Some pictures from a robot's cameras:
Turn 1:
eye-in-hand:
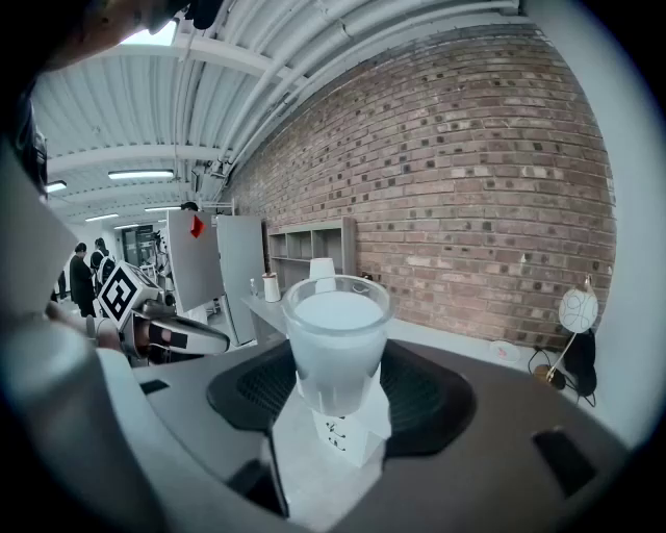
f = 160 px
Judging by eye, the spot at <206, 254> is 124.3 centimetres from the camera.
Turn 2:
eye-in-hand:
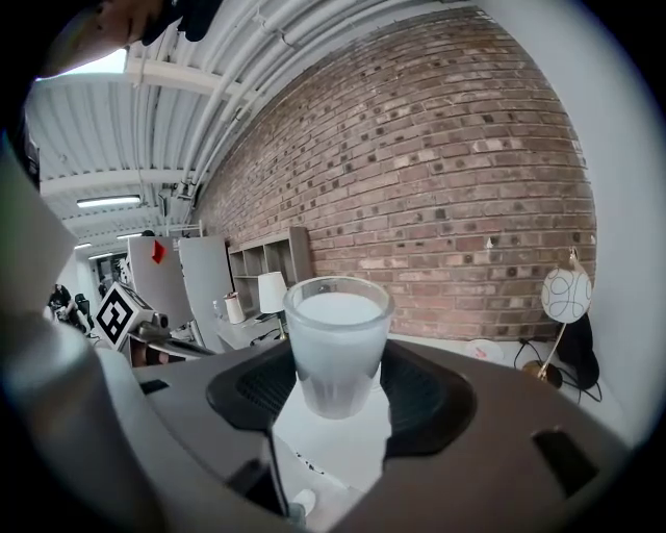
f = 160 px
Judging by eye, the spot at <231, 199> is 147.8 centimetres from the camera.
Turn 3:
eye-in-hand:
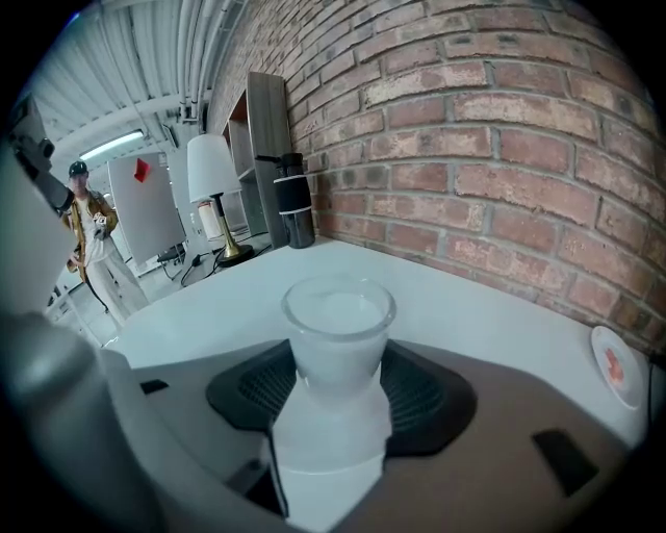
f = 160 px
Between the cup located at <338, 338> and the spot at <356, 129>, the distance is 39.5 centimetres.
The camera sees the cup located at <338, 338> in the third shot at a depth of 6.0 centimetres.
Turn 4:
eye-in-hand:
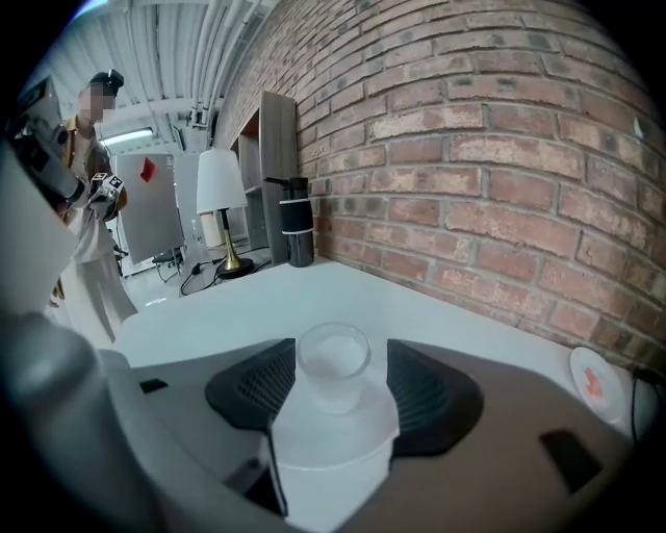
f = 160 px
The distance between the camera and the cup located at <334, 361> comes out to 17.0 centimetres.
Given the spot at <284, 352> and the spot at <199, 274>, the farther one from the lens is the spot at <199, 274>.
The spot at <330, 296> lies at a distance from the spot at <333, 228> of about 22.7 centimetres.
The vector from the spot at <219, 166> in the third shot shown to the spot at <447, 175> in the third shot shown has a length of 51.9 centimetres.
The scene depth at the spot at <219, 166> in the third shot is 31.9 centimetres.
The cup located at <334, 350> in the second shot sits 6.3 centimetres from the camera.
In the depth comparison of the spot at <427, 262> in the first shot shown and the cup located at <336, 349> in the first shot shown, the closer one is the cup located at <336, 349> in the first shot shown.
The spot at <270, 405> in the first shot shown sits 6.1 centimetres from the camera.
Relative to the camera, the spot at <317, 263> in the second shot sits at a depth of 90.3 centimetres.
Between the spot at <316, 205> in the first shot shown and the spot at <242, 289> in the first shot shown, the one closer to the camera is the spot at <316, 205> in the first shot shown.
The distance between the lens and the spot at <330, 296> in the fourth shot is 32.6 centimetres.
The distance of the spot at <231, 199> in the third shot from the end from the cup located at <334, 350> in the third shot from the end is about 198.3 centimetres.
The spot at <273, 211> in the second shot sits 106.6 centimetres from the camera.
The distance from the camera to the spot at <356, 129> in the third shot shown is 28.0 centimetres.
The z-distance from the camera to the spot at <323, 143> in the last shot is 39.5 centimetres.
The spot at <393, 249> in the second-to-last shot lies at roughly 34.2 centimetres from the camera.
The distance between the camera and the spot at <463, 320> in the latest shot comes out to 23.1 centimetres.
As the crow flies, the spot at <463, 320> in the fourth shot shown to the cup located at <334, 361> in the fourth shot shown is 24.0 centimetres.
